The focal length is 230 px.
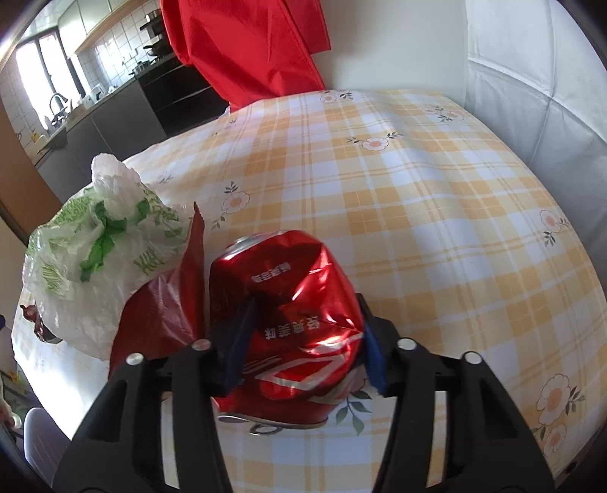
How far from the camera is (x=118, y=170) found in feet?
0.532

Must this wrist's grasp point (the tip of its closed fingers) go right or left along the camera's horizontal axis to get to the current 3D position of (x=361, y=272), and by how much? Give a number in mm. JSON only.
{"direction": "right", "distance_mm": 38}

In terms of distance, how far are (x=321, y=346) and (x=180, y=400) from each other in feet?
0.195

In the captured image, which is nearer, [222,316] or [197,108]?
[222,316]

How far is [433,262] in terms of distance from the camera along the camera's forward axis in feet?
0.478

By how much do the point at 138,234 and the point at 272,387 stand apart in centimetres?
13.2

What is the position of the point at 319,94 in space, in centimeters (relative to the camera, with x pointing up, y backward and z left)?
(25.9, -35.0, -2.7)

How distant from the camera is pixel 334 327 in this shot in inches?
3.65

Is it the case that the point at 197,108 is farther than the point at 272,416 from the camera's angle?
Yes

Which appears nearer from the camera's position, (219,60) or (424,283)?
(424,283)

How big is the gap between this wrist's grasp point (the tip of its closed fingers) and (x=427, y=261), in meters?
0.090

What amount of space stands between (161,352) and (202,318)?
0.102 ft

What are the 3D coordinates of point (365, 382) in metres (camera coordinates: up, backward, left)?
(-0.078, -0.111, -0.035)

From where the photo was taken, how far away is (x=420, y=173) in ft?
0.654

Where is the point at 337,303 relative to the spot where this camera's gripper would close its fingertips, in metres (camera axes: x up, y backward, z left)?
(0.011, 0.033, -0.013)

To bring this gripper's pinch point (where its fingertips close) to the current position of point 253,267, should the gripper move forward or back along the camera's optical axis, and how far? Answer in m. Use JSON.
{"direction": "back", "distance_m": 0.022}

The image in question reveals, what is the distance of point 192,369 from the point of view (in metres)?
0.060

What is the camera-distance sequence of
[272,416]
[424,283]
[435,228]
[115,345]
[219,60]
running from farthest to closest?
[219,60], [435,228], [424,283], [115,345], [272,416]

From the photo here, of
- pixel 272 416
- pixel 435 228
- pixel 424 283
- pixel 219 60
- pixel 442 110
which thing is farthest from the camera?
pixel 219 60

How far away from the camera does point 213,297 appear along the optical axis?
11.0 cm

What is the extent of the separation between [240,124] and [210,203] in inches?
8.03

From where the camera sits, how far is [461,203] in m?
0.169

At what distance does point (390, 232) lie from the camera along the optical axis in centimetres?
16.8

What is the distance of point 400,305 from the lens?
135 millimetres

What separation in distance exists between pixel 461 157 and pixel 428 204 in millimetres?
100

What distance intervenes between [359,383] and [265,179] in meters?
0.205

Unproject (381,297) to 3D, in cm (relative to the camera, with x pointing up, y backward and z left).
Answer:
(-3.5, -14.0, -4.9)
